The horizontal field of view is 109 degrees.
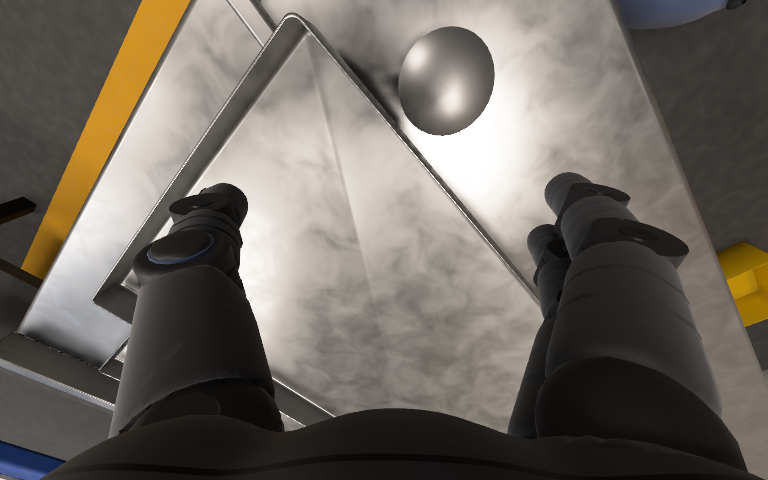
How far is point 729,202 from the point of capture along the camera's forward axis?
1.243 m

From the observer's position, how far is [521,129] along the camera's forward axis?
32.0cm

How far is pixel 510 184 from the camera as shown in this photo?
35.5 cm

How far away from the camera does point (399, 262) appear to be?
1.196ft

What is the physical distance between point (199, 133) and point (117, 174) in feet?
0.455

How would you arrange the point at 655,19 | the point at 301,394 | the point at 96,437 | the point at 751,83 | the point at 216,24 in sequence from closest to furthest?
the point at 216,24 → the point at 301,394 → the point at 655,19 → the point at 751,83 → the point at 96,437

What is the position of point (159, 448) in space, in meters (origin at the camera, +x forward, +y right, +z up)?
(0.033, -0.027, -0.025)

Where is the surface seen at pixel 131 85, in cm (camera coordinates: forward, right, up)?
(106.2, -97.6, 59.7)

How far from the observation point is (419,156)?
26.2cm

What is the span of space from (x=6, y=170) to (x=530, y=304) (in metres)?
2.168

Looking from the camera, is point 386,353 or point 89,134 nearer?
point 386,353

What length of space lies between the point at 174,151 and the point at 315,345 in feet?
1.118

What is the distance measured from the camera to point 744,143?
3.650 ft

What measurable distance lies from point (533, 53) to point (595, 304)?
0.323 meters

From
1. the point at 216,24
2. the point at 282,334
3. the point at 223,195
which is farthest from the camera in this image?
the point at 282,334

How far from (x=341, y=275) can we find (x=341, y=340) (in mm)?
130

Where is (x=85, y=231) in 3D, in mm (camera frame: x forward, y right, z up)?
(411, -446, 13)

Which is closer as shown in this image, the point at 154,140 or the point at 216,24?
the point at 216,24

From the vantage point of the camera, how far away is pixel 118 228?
0.406 m

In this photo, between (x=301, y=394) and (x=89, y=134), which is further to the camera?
(x=89, y=134)

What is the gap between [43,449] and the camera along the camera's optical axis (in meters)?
2.822

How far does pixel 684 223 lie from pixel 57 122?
1.989 m

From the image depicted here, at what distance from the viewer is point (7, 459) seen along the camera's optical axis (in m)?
0.889
